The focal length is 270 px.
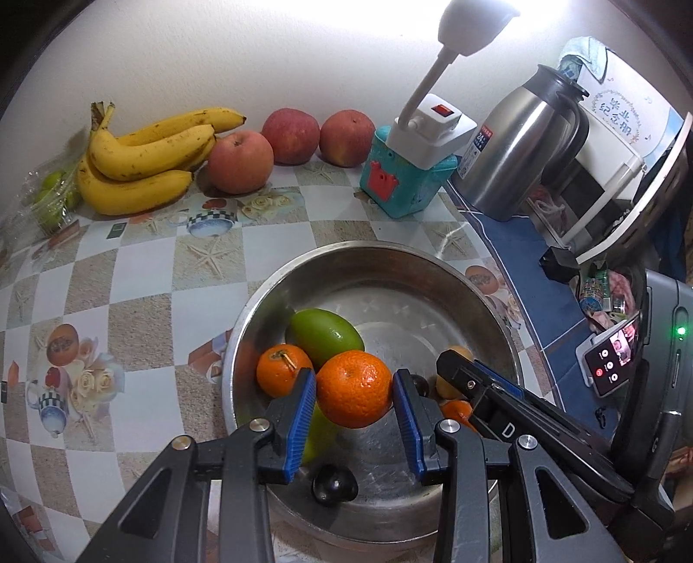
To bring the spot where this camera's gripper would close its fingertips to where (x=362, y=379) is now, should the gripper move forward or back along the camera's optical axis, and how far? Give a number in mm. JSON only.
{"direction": "back", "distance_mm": 22}

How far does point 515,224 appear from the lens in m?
0.387

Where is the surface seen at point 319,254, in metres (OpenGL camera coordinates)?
(-0.024, 0.038, -0.199)

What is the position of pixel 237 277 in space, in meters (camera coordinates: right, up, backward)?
(-0.095, 0.023, -0.208)

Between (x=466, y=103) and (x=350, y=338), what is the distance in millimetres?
487

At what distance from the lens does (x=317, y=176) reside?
29.9 cm

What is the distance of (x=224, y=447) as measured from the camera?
0.064 m

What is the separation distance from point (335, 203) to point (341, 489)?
0.879ft

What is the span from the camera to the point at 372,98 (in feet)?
1.046

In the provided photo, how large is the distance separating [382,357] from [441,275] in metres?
0.091

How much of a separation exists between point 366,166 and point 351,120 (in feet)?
0.252

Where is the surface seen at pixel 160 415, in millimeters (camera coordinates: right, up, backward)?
(-137, -79, -142)

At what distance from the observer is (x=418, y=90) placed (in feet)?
0.396

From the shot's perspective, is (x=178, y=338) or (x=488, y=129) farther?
(x=488, y=129)

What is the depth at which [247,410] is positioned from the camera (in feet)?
0.477

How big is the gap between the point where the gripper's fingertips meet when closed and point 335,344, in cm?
4.3

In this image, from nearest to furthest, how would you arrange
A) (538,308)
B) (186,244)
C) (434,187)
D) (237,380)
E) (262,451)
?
1. (262,451)
2. (237,380)
3. (186,244)
4. (434,187)
5. (538,308)

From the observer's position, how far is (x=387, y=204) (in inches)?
11.10

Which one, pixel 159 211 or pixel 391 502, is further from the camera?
pixel 159 211

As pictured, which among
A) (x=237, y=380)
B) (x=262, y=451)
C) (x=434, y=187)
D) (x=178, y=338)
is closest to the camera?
(x=262, y=451)

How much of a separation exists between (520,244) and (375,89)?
0.333 meters

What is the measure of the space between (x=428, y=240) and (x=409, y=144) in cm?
12.1

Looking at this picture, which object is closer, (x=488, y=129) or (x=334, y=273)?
(x=334, y=273)

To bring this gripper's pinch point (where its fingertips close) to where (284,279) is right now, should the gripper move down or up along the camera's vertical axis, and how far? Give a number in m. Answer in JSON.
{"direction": "up", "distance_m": 0.053}

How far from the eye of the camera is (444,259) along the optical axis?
0.930 feet

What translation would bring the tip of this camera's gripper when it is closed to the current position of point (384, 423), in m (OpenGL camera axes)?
(0.026, -0.054, -0.054)

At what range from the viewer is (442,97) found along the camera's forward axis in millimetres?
337
